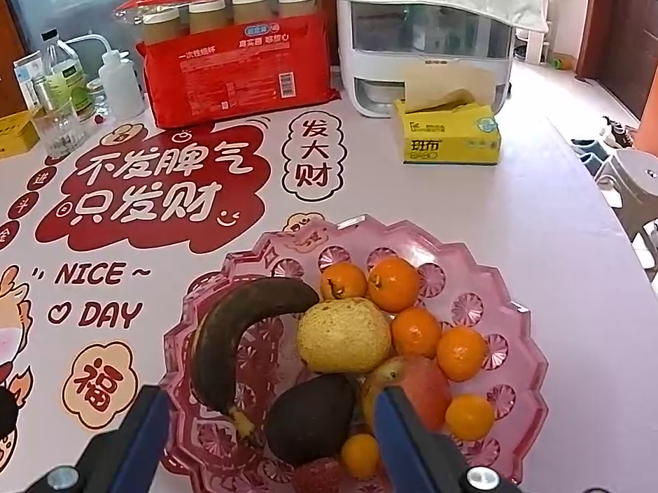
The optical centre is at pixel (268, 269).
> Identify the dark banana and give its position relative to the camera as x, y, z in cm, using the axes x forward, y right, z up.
(30.8, -2.8, -3.7)
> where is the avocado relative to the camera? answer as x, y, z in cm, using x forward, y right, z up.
(27.4, 2.8, -9.0)
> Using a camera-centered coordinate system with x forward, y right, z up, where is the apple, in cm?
(27.2, 10.4, -7.0)
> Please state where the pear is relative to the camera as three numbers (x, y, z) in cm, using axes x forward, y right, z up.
(29.9, 5.2, -3.9)
